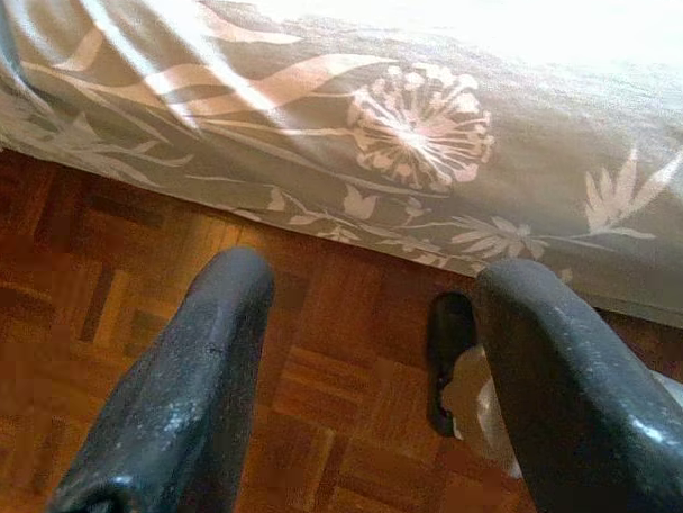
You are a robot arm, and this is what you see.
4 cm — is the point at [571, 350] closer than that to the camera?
no

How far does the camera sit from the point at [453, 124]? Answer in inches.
10.2 in

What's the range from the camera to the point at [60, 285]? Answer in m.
0.727 m

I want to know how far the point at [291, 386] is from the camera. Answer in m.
0.684 m

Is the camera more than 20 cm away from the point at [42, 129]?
yes

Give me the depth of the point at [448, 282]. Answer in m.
0.661 m

